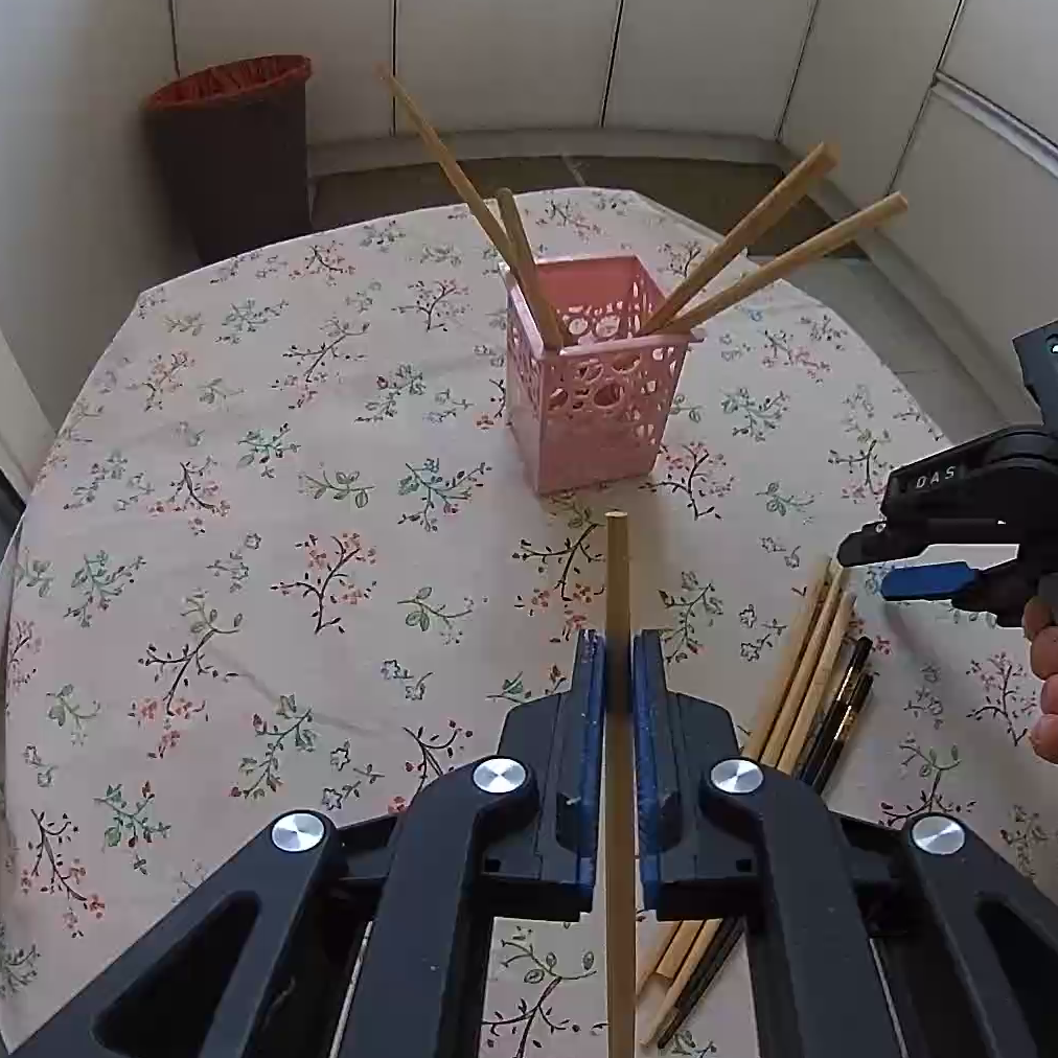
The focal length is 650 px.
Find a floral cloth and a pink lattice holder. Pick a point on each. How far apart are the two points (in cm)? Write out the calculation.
Floral cloth: pixel (289, 576), depth ≈ 28.6 cm
Pink lattice holder: pixel (591, 407), depth ≈ 29.8 cm
Gap across the image ≈ 17.0 cm
Depth gap = 29.8 − 28.6 = 1.2 cm
Total distance = √(gap across the image² + depth gap²) = √(17.0² + 1.2²) = 17.0 cm
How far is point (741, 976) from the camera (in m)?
0.203
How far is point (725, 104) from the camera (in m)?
1.149
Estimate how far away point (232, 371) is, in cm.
36.2
